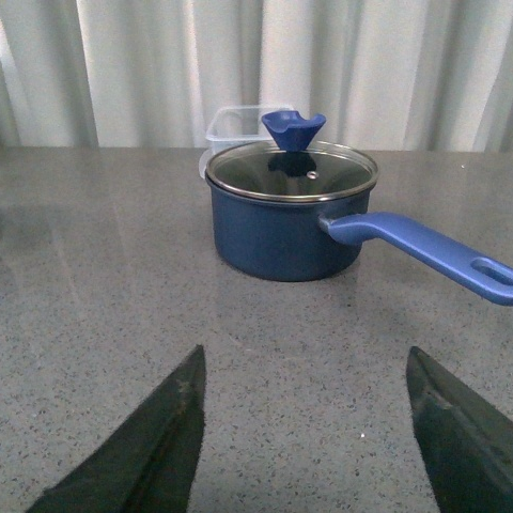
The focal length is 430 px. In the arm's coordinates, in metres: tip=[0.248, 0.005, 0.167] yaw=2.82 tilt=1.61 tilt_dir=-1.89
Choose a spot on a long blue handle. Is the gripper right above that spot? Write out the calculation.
Long blue handle: pixel (434, 255)
Going straight down, the gripper lands: below the picture
Error right in the picture ≈ 0.097 m
Error up in the picture ≈ 0.159 m
Picture right, in the arm's axes = (cos(yaw), sin(yaw)) = (cos(2.82), sin(2.82)) = (-0.949, 0.316)
Picture up, in the arm's axes = (-sin(yaw), cos(yaw)) = (-0.316, -0.949)
Move = error right · picture right + error up · picture up = 0.097 · (-0.949, 0.316) + 0.159 · (-0.316, -0.949) = (-0.142, -0.120) m
Target = tip + move = (0.248, 0.005) + (-0.142, -0.120) = (0.106, -0.115) m
Length of the move = √((-0.142)² + (-0.120)²) = 0.186 m
Lined up (within 0.02 m)? 0.186 ≥ 0.02, so no
